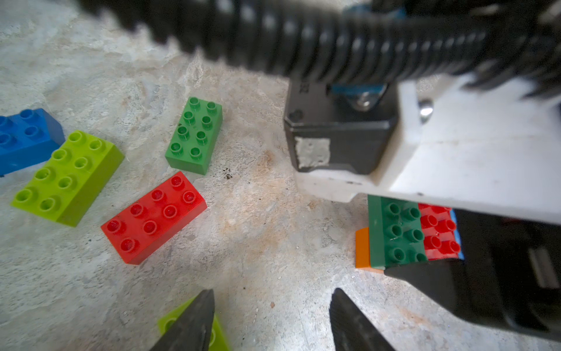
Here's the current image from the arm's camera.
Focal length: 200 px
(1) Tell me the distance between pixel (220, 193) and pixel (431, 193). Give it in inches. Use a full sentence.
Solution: Taking depth into account, pixel (220, 193) and pixel (431, 193) are 5.7 in apart.
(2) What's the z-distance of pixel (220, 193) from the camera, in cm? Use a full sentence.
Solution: From the viewpoint of this photo, pixel (220, 193) is 17.2 cm away.
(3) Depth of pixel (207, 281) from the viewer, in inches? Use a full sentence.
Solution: Pixel (207, 281) has a depth from the camera of 5.7 in.
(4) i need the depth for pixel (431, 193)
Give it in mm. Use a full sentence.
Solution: The distance between the lens and pixel (431, 193) is 72 mm.
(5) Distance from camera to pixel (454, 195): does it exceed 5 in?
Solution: No
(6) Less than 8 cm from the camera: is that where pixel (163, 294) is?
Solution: No
